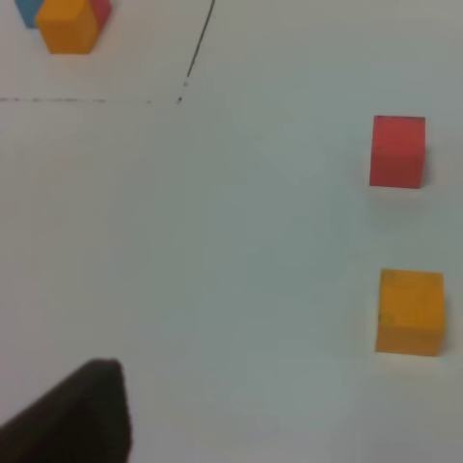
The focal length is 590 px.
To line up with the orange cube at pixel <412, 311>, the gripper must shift right.
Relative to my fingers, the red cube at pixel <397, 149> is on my right.
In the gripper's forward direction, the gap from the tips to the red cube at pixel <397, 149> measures 32.7 cm.
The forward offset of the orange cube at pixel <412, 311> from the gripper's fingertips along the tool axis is 20.9 cm.
